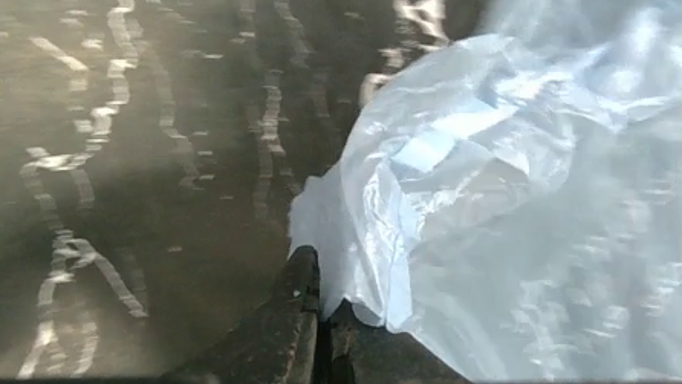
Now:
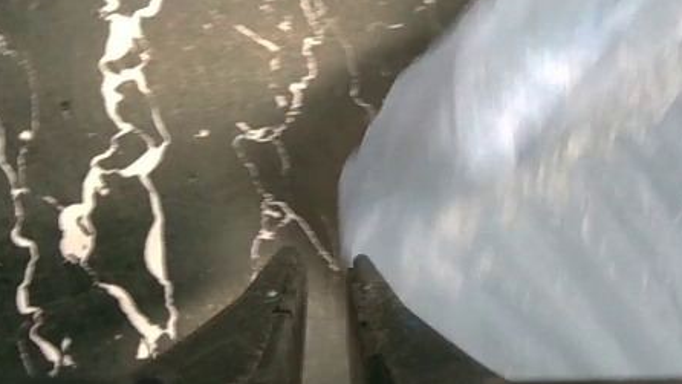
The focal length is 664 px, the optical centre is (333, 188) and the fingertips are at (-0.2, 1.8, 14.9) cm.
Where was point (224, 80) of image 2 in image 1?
[17, 97]
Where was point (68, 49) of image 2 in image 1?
out of view
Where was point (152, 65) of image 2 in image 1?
out of view
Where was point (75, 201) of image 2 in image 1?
out of view
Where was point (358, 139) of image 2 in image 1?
[171, 173]
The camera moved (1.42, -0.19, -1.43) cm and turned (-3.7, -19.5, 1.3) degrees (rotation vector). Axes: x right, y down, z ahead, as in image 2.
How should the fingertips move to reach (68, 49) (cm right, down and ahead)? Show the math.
In image 1: out of view, so can't triangulate
Depth ≈ 23.2 cm
Right of the camera = (x - centre x) · depth / focal length = (68 - 333) · 23.2 / 664 = -9.3 cm
Down from the camera = (y - centre y) · depth / focal length = (49 - 188) · 23.2 / 664 = -4.9 cm
Offset = (right, down, depth) - fingertips = (-9.3, -4.9, 23.2) - (-0.2, 1.8, 14.9) = (-9.1, -6.7, 8.3) cm
Between the fingers? no
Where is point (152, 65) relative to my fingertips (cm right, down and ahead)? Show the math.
In image 1: out of view, so can't triangulate
Depth ≈ 24.0 cm
Right of the camera = (x - centre x) · depth / focal length = (152 - 333) · 24.0 / 664 = -6.5 cm
Down from the camera = (y - centre y) · depth / focal length = (65 - 188) · 24.0 / 664 = -4.4 cm
Offset = (right, down, depth) - fingertips = (-6.5, -4.4, 24.0) - (-0.2, 1.8, 14.9) = (-6.3, -6.2, 9.1) cm
Between the fingers? no
